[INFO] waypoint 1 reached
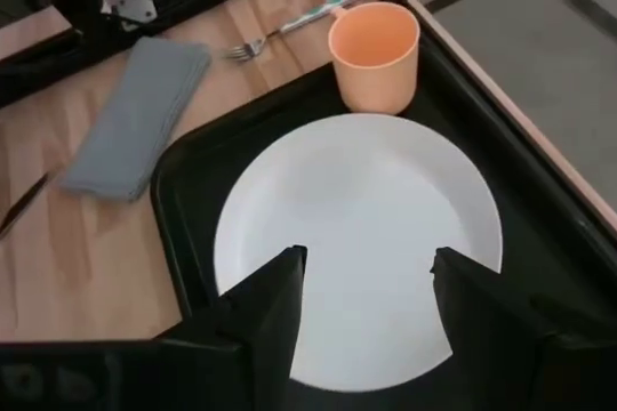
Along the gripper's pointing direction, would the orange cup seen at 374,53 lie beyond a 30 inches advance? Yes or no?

No

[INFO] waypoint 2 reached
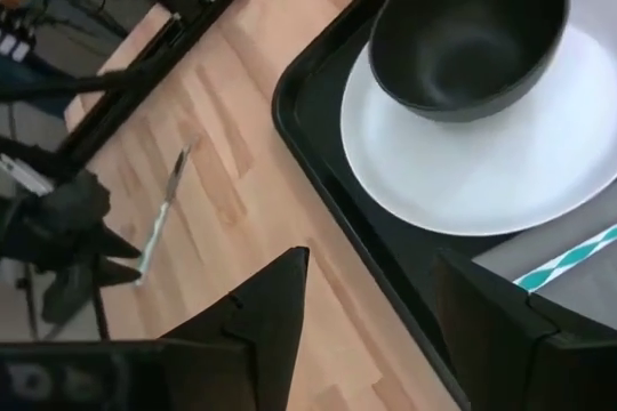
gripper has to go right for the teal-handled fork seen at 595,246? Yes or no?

Yes

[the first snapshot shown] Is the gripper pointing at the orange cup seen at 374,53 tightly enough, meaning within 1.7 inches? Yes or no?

No

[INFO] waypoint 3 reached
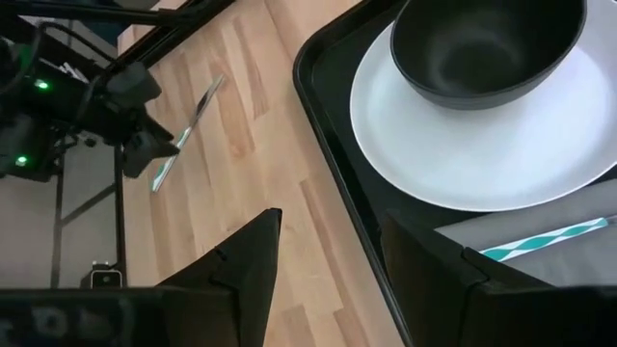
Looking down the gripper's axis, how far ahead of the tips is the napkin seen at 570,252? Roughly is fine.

5 inches

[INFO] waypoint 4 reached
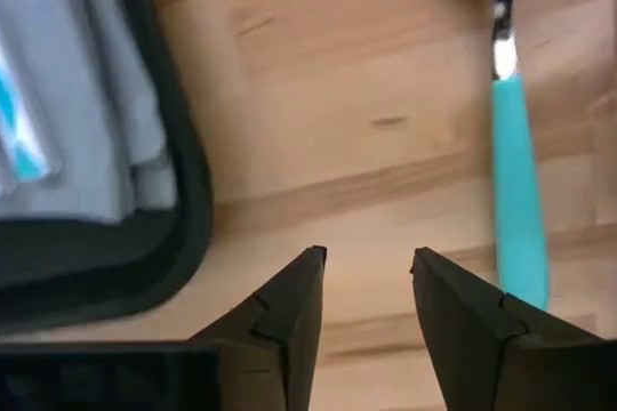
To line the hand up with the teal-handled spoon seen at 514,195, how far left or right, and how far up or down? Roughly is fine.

Right: 2 inches, up: 0 inches

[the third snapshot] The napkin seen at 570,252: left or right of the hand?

Right

